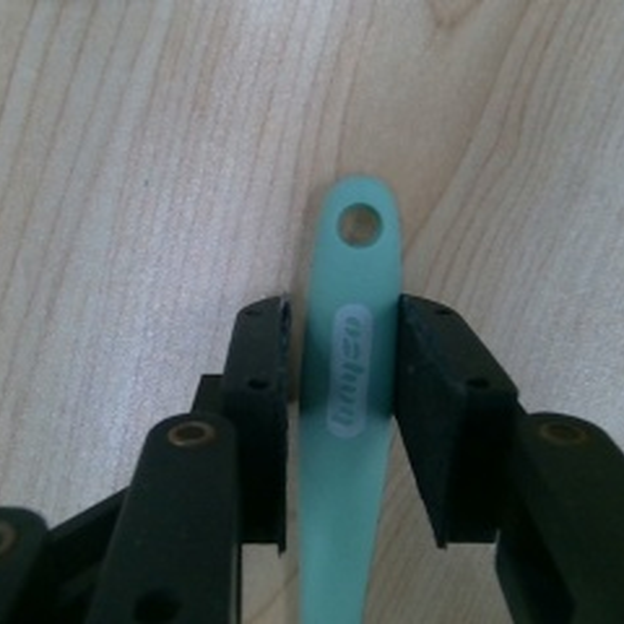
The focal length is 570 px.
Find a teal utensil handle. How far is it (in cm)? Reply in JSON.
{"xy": [354, 292], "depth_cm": 9.0}
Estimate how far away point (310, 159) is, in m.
0.105
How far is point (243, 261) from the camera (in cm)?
10.9
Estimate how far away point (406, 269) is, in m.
0.100
